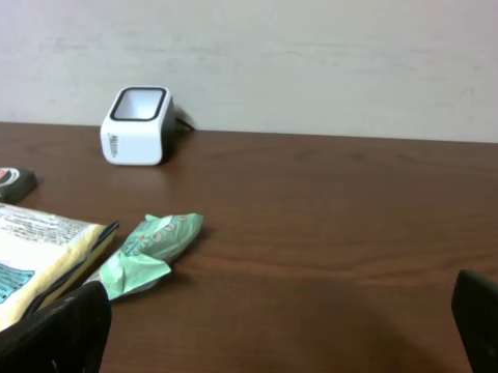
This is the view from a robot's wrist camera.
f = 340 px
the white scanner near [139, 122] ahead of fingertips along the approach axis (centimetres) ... 38.9
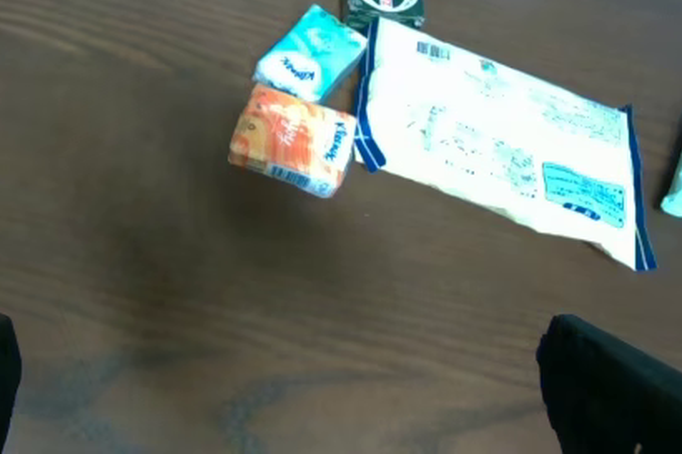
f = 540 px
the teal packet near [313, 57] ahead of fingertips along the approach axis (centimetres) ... 29.4
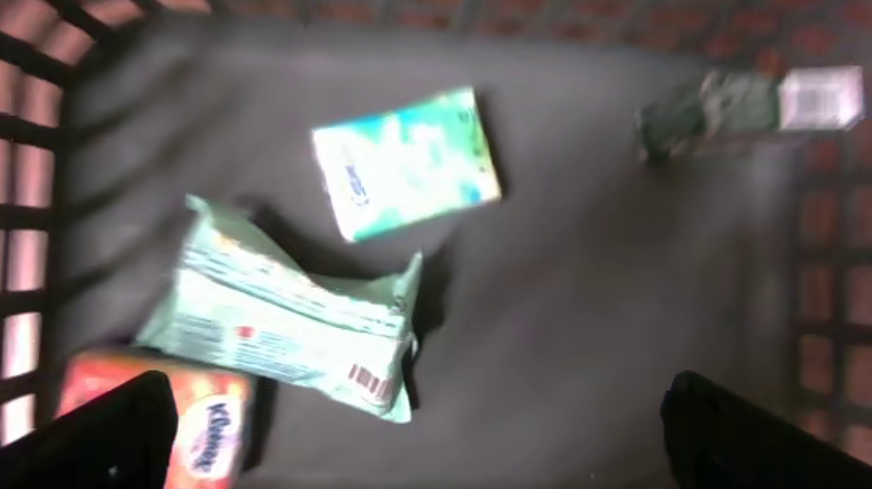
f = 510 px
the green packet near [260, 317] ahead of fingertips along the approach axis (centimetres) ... 9.6
